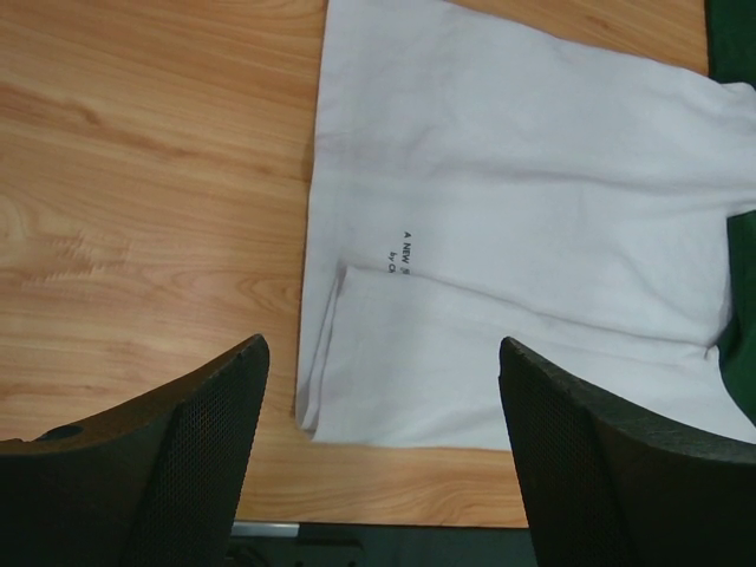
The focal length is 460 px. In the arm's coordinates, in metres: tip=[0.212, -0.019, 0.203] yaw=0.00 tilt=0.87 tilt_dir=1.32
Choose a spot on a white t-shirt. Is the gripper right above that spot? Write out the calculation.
White t-shirt: pixel (532, 155)
Spot straight below the gripper: (311, 307)
Gap right in the picture ≈ 0.181 m
Gap up in the picture ≈ 0.123 m
Picture right, in the arm's axes = (cos(yaw), sin(yaw)) = (cos(0.00), sin(0.00)) = (1.000, 0.000)
Picture up, in the arm's axes = (-sin(yaw), cos(yaw)) = (0.000, 1.000)
Move = gap right · picture right + gap up · picture up = 0.181 · (1.000, 0.000) + 0.123 · (0.000, 1.000) = (0.181, 0.123) m
New position = tip + move = (0.212, -0.019) + (0.181, 0.123) = (0.393, 0.104) m
Length of the move = √(0.181² + 0.123²) = 0.219 m
Lined up (within 0.02 m)? 0.219 ≥ 0.02, so no
